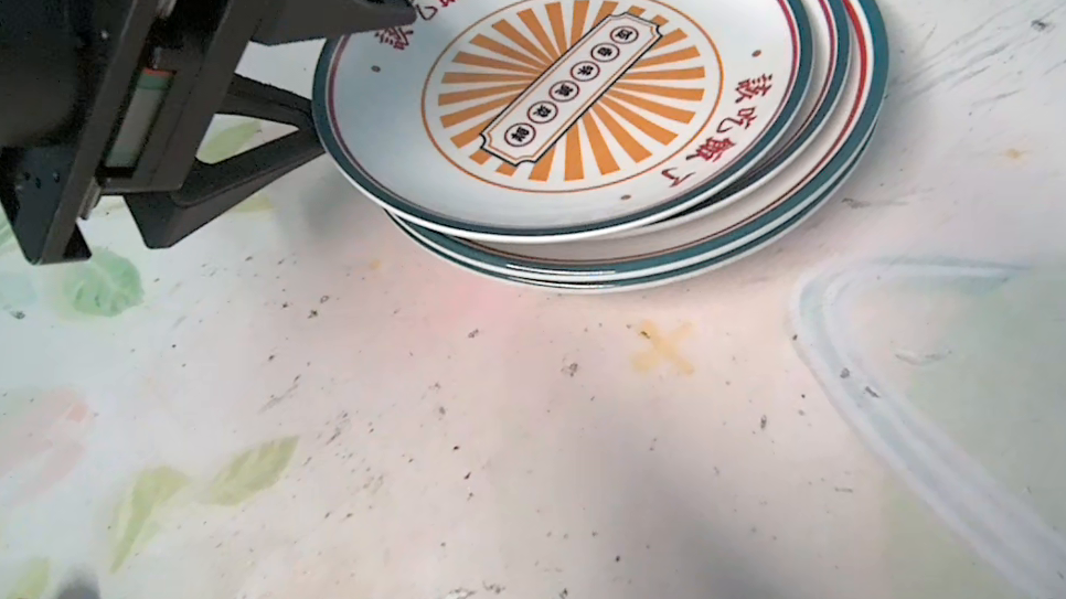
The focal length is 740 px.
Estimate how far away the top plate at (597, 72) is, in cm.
26.3
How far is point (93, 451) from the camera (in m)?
0.250
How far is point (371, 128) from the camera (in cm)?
26.3
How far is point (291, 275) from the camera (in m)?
0.284
